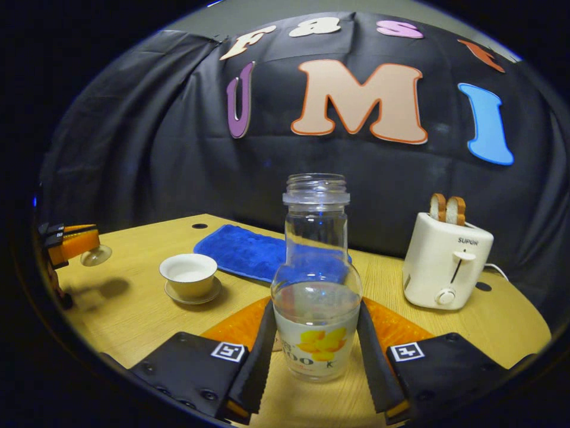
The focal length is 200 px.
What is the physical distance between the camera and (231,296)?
274 mm

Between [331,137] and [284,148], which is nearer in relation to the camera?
[331,137]

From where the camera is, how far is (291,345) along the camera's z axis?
0.100 m

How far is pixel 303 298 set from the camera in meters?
0.096

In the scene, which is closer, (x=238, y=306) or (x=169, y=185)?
(x=238, y=306)

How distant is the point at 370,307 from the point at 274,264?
26.2cm

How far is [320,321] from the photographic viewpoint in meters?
0.089

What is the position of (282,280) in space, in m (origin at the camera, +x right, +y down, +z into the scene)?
(-0.002, 0.046, 0.108)

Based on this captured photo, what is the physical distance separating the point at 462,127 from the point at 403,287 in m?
0.493

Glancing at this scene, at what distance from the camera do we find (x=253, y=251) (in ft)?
1.318

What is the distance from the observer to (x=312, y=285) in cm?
9.8

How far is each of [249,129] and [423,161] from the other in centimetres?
55.2

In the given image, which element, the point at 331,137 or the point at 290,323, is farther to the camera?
the point at 331,137

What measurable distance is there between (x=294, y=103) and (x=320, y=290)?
1.973 feet

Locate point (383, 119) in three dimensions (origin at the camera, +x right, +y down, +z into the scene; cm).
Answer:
(24.4, -29.0, 38.9)

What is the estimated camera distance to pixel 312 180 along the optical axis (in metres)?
0.098

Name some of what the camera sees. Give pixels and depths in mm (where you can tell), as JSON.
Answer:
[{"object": "water bottle", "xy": [316, 285]}, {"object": "lid", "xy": [95, 255]}, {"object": "blue towel", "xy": [241, 252], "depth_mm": 394}, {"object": "toaster", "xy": [445, 261], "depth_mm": 193}]

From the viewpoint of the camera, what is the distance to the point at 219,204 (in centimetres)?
71.9
